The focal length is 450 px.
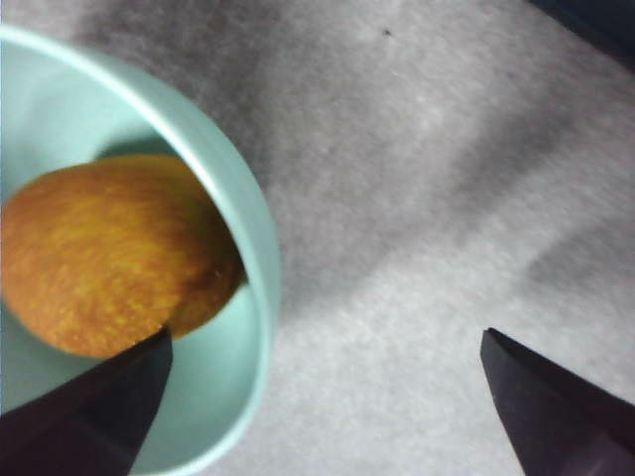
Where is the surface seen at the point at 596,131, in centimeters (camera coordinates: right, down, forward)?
(7.4, -2.9, 12.2)

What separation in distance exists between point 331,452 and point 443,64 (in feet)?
0.505

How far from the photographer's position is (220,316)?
16.4 cm

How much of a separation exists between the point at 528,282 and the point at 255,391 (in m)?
0.090

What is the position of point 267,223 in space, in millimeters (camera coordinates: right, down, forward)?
(-16, -4, 122)

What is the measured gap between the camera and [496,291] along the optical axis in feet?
0.475

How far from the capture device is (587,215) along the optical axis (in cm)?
13.0

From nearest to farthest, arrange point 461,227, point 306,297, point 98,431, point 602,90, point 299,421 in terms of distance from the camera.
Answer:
point 98,431 < point 602,90 < point 461,227 < point 306,297 < point 299,421

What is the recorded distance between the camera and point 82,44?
0.144m

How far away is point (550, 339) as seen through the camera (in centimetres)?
14.7

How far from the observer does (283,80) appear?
5.31 inches

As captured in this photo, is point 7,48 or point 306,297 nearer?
point 7,48

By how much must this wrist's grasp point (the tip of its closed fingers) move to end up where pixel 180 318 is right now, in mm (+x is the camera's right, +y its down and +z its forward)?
(-41, -7, 0)

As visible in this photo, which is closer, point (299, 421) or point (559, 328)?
point (559, 328)

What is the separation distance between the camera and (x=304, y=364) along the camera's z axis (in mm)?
173

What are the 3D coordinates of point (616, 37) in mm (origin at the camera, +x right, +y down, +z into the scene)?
(73, -50, 111)

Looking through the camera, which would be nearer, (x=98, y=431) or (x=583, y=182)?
(x=98, y=431)

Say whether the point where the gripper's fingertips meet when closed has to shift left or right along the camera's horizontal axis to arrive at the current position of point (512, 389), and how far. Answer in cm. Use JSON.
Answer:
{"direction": "right", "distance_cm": 4.2}

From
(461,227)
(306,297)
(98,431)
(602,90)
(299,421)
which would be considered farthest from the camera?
(299,421)

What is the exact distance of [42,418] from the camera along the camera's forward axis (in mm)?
79

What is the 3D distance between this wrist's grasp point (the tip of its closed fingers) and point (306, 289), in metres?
0.039

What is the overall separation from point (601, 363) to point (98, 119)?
180 mm

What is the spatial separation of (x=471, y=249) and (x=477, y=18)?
0.066 metres

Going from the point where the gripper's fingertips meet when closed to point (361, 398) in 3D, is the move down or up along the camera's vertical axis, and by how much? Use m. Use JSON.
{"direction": "down", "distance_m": 0.033}

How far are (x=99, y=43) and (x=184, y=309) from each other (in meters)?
0.090

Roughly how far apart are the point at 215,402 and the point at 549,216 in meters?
0.116

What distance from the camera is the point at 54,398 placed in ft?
0.283
